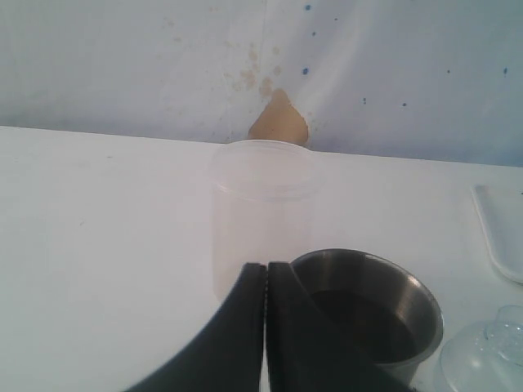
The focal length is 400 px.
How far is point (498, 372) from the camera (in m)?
0.288
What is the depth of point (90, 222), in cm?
47.1
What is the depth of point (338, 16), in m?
0.679
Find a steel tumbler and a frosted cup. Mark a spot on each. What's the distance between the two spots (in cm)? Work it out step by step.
Steel tumbler: pixel (368, 303), depth ≈ 25.3 cm
Frosted cup: pixel (261, 209), depth ≈ 29.9 cm
Difference in the image plane ≈ 8.6 cm
Depth difference = 29.9 - 25.3 = 4.6 cm
Distance = √(difference in the image plane² + depth difference²) = √(8.6² + 4.6²) = 9.8 cm
